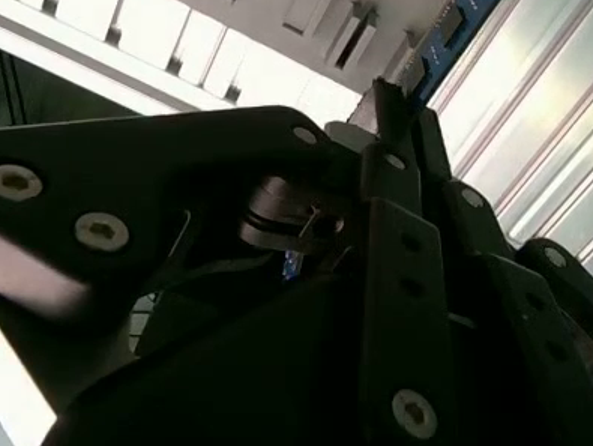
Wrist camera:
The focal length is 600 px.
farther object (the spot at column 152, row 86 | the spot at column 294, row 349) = The spot at column 152, row 86
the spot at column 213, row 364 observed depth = 7.1 centimeters
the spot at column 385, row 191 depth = 11.1 centimeters
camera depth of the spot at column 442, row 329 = 8.3 centimeters
